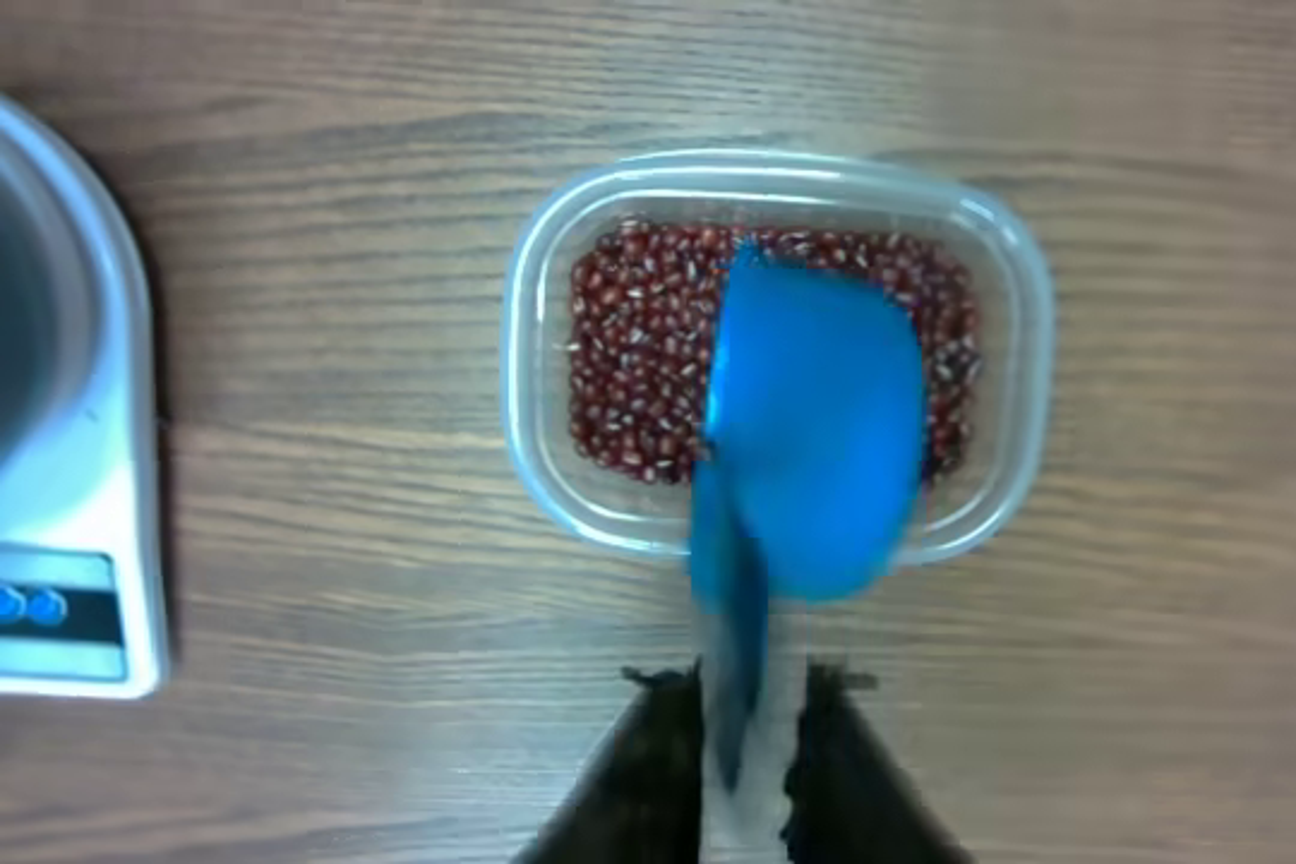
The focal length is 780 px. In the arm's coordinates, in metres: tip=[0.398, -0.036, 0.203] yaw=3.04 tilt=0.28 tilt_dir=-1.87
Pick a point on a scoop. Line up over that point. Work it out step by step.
Scoop: at (850, 406)
Where the gripper would land: (734, 434)
Offset right in the picture ≈ 0.032 m
Offset up in the picture ≈ 0.020 m
Picture right, in the arm's axes = (cos(yaw), sin(yaw)) = (cos(3.04), sin(3.04)) = (-0.995, 0.101)
Picture up, in the arm's axes = (-sin(yaw), cos(yaw)) = (-0.101, -0.995)
Move = offset right × picture right + offset up × picture up = 0.032 × (-0.995, 0.101) + 0.020 × (-0.101, -0.995) = (-0.034, -0.017) m
New position = tip + move = (0.398, -0.036) + (-0.034, -0.017) = (0.364, -0.053) m
Distance to move = √((-0.034)² + (-0.017)²) = 0.038 m
Lined up before moving (within 0.02 m)? 0.038 ≥ 0.02, so no
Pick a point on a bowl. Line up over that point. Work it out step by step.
Bowl: at (733, 188)
Where the gripper would land: (734, 434)
Offset right in the picture ≈ -0.001 m
Offset up in the picture ≈ 0.081 m
Picture right, in the arm's axes = (cos(yaw), sin(yaw)) = (cos(3.04), sin(3.04)) = (-0.995, 0.101)
Picture up, in the arm's axes = (-sin(yaw), cos(yaw)) = (-0.101, -0.995)
Move = offset right × picture right + offset up × picture up = -0.001 × (-0.995, 0.101) + 0.081 × (-0.101, -0.995) = (-0.007, -0.081) m
New position = tip + move = (0.398, -0.036) + (-0.007, -0.081) = (0.391, -0.117) m
Distance to move = √((-0.007)² + (-0.081)²) = 0.081 m
Lined up before moving (within 0.02 m)? 0.081 ≥ 0.02, so no
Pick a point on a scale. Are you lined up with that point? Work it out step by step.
Scale: at (82, 589)
Where the gripper would land: (734, 434)
Offset right in the picture ≈ -0.240 m
Offset up in the picture ≈ -0.054 m
Picture right, in the arm's axes = (cos(yaw), sin(yaw)) = (cos(3.04), sin(3.04)) = (-0.995, 0.101)
Picture up, in the arm's axes = (-sin(yaw), cos(yaw)) = (-0.101, -0.995)
Move = offset right × picture right + offset up × picture up = -0.240 × (-0.995, 0.101) + (-0.054) × (-0.101, -0.995) = (0.244, 0.029) m
New position = tip + move = (0.398, -0.036) + (0.244, 0.029) = (0.642, -0.007) m
Distance to move = √(0.244² + 0.029²) = 0.246 m
Lined up (within 0.02 m)? 0.246 ≥ 0.02, so no
